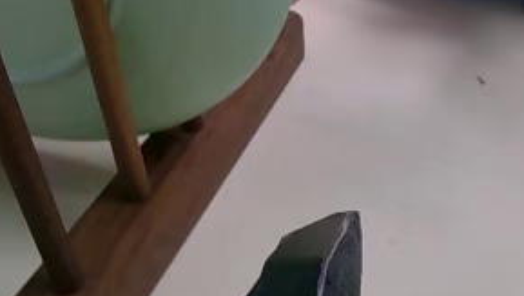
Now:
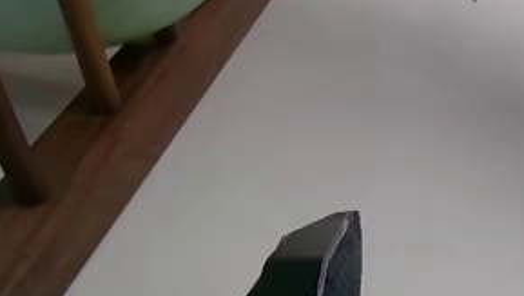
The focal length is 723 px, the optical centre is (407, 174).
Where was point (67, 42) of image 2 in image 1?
[103, 131]
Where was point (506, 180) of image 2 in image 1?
[517, 265]
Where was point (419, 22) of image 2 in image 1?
[431, 105]
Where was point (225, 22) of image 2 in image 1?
[247, 108]
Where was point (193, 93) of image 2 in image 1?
[216, 178]
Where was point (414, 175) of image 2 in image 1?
[428, 259]
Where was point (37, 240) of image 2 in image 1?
out of view
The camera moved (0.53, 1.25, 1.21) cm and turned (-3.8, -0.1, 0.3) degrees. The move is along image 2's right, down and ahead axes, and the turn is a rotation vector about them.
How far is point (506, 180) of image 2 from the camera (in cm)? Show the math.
Same point in image 1: (517, 265)
Lens distortion: small
Without the rotation = (517, 265) rotated by (3.8, 0.1, -0.3) degrees = (518, 216)
Parallax in y = 216 − 180 = 36 px
Pixels from centre = 216 − 174 = 42 px
Depth = (focal length × move down − pixels from centre × move ahead) / parallax = (723 × 1.25 − 42 × 1.21) / 36 = (903.75 − 50.82) / 36 = 852.93 / 36 = 23.7 cm
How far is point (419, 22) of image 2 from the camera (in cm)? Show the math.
Same point in image 1: (431, 105)
Lens distortion: small
Without the rotation = (431, 105) rotated by (3.8, 0.1, -0.3) degrees = (432, 56)
Parallax in y = 56 − 22 = 34 px
Pixels from centre = 56 − 174 = -118 px
Depth = (focal length × move down − pixels from centre × move ahead) / parallax = (723 × 1.25 − (-118) × 1.21) / 34 = (903.75 − (-142.78)) / 34 = 1046.53 / 34 = 30.8 cm
